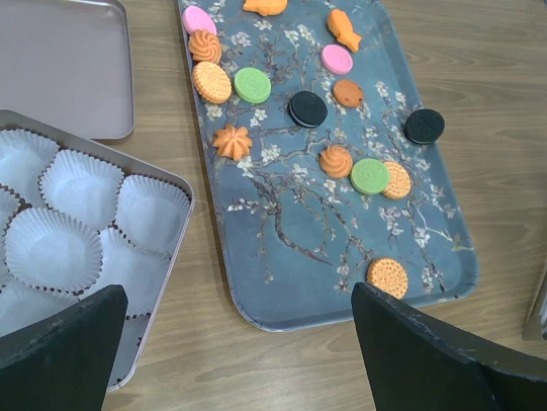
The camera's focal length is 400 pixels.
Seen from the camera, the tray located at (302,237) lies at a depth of 0.423 m.
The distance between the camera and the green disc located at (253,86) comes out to 0.452 m.
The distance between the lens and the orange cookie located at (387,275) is 0.428 m.
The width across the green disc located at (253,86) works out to 0.044 m.
